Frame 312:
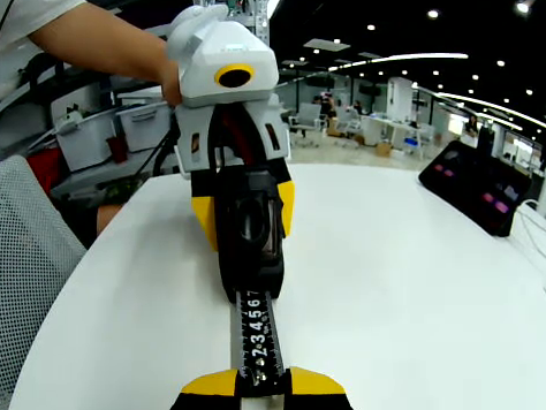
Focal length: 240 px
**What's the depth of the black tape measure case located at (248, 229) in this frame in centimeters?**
~16.4 cm.

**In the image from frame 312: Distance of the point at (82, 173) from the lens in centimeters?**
~104.1 cm.

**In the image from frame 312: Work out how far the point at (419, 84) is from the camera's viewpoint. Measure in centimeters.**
~450.2 cm.

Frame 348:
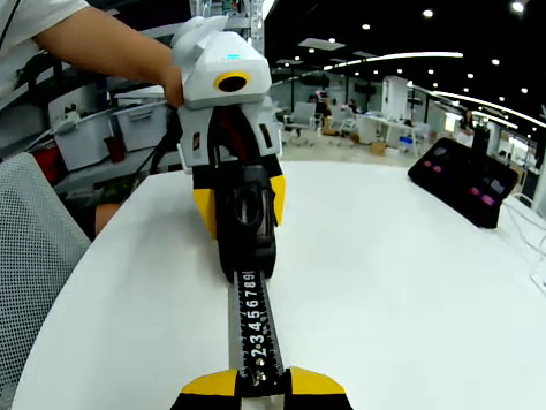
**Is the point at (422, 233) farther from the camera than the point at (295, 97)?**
No.

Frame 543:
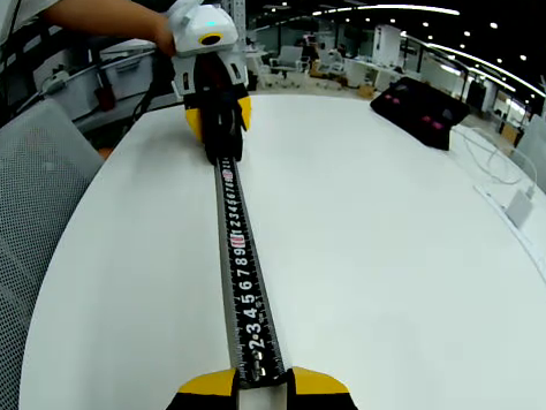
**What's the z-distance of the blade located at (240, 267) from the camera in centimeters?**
~16.3 cm.

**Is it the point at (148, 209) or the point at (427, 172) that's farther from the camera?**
The point at (427, 172).

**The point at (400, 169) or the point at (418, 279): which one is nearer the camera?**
The point at (418, 279).

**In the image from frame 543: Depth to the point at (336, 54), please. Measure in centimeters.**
~433.8 cm.

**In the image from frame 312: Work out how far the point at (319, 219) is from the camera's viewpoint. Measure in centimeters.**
~30.8 cm.

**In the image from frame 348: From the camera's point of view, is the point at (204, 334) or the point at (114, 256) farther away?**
The point at (114, 256).

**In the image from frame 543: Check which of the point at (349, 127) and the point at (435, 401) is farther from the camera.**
The point at (349, 127).

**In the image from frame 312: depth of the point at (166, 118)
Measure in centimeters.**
~115.3 cm.

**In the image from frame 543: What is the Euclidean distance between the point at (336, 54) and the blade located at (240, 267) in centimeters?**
~548.0 cm.

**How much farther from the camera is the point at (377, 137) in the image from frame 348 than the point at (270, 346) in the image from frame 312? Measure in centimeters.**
416.8 cm.

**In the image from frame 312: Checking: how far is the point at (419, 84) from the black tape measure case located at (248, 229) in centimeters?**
~629.7 cm.

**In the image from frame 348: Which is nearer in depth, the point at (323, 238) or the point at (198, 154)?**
The point at (198, 154).

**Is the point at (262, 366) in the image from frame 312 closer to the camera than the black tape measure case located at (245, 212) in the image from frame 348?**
Yes.

